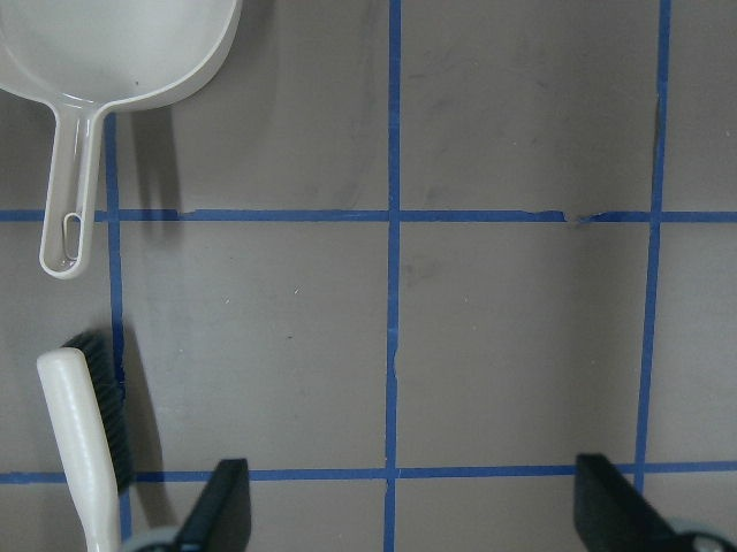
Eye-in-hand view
| the dustpan handle at pixel column 75, row 158 grip opening (millimeters) | 31 |
| Distance (the dustpan handle at pixel column 75, row 158, the brush at pixel column 83, row 393) (millimeters) | 183 |
